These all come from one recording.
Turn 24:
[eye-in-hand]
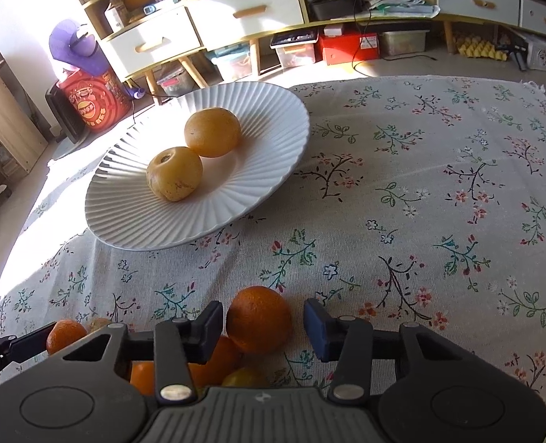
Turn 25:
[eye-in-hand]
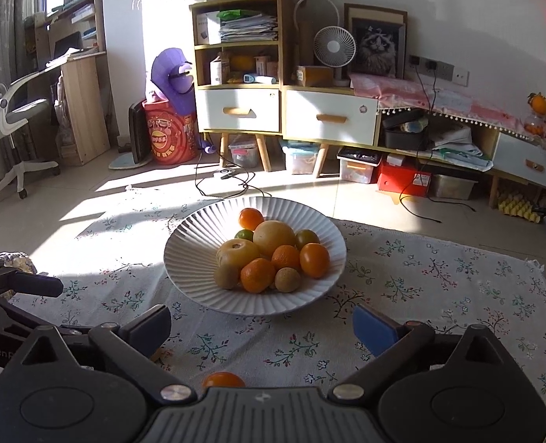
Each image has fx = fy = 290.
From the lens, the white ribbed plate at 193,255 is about 13.1 inches away.
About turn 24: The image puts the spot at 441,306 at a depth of 5.7 inches.
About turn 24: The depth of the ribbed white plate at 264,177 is 7.9 inches.
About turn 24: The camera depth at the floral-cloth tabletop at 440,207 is 7.3 inches.
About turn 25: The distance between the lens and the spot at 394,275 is 13.4 inches.
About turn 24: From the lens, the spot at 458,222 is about 6.9 inches away.
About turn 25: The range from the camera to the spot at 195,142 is 57.3 inches.
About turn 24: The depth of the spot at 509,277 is 5.5 inches.
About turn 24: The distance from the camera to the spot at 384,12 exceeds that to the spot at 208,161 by 21.2 inches.
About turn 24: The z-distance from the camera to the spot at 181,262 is 8.2 inches.
